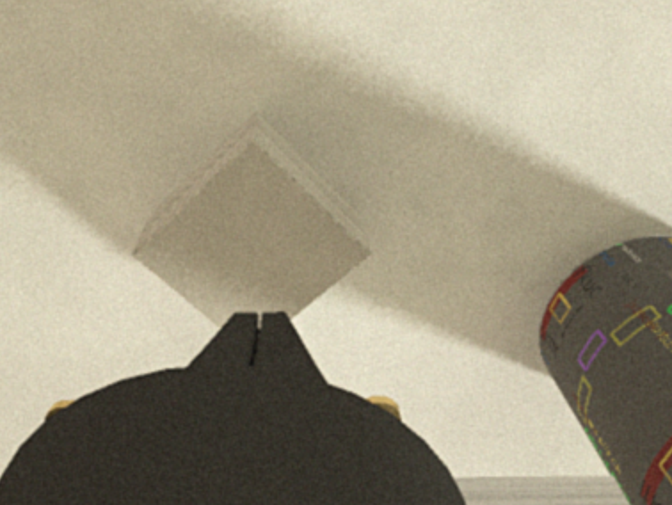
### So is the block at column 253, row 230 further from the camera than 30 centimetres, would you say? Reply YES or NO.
NO.

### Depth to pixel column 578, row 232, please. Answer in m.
About 0.175 metres.

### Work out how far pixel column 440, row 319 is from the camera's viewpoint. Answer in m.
Its depth is about 0.184 metres.

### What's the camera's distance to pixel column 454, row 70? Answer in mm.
It's roughly 154 millimetres from the lens.

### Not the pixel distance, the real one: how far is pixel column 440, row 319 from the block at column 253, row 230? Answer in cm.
Roughly 6.6 centimetres in a straight line.

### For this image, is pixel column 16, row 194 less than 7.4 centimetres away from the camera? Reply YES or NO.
NO.

